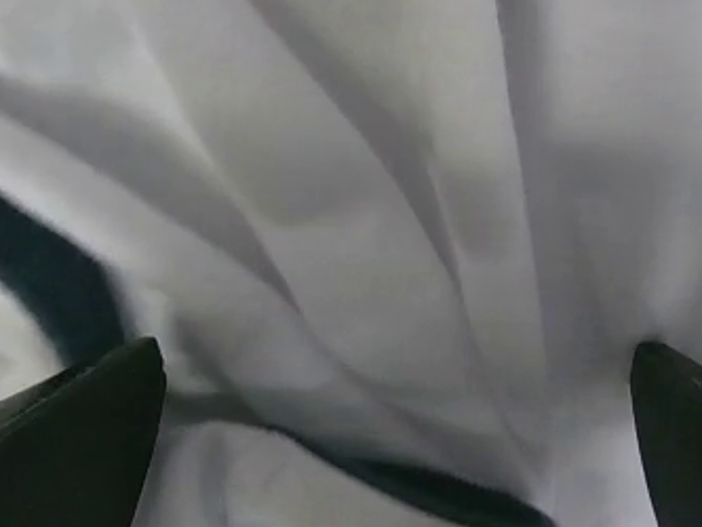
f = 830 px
How far would the fingers have to move in a straight line to touch the white cloth seen at 435,81 in millimetres? Tell me briefly. -> From the fingertips, the distance to the white cloth seen at 435,81 comes to 57 millimeters.
